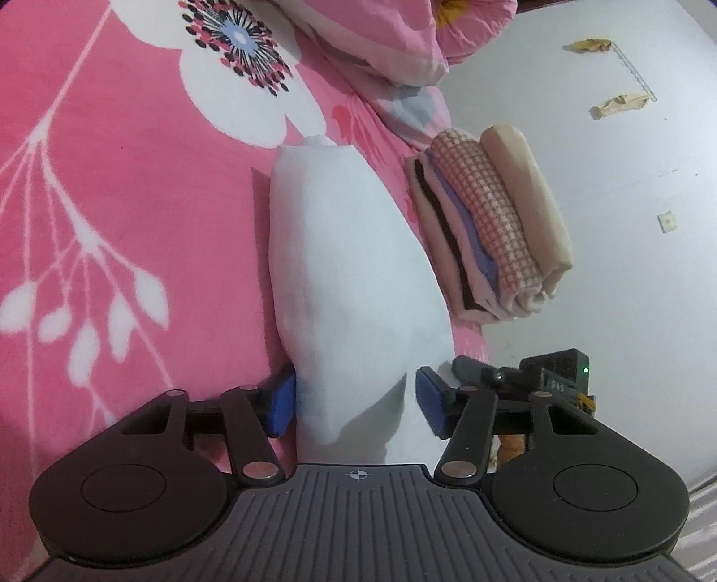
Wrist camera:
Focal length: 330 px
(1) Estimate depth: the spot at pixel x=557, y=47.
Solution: Depth: 45.4 in.
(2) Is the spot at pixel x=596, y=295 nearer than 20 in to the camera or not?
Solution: No
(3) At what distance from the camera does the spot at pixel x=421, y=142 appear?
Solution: About 23.6 in from the camera.
